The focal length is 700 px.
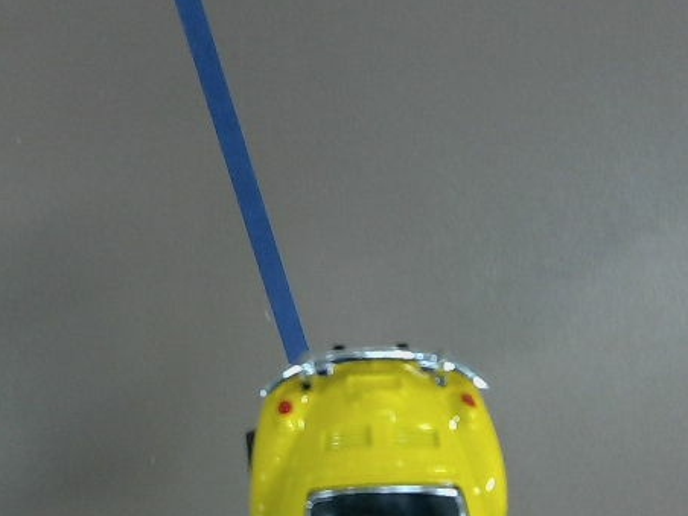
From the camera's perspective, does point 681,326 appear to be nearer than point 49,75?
No

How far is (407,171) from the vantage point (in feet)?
0.990

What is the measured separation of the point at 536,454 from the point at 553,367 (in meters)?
0.040

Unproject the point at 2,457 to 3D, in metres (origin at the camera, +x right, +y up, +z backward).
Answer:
(-0.145, -0.085, -0.289)

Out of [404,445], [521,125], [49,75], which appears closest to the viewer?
[404,445]

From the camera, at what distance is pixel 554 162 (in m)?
0.309

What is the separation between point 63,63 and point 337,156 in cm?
11.6

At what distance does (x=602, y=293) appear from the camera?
0.316m

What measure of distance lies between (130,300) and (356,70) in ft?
0.442

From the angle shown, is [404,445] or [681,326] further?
[681,326]

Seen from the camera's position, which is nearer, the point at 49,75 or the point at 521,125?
the point at 49,75

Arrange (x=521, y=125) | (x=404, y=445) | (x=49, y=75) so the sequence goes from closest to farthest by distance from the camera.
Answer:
(x=404, y=445) → (x=49, y=75) → (x=521, y=125)

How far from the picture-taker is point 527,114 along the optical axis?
307mm

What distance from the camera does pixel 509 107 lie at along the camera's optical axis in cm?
30.5

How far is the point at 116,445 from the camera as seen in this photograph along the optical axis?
29.4 centimetres

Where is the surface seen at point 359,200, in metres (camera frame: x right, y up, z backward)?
(0.007, 0.024, -0.300)

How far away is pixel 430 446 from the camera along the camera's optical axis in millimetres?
115

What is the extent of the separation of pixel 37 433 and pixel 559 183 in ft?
0.814

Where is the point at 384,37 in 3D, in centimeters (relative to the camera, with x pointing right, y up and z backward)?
(1.6, 9.1, -29.7)

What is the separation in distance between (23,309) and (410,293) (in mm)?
163

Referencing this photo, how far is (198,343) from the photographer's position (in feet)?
0.970

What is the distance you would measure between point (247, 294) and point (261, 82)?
0.288 ft

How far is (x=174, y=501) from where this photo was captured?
299 millimetres
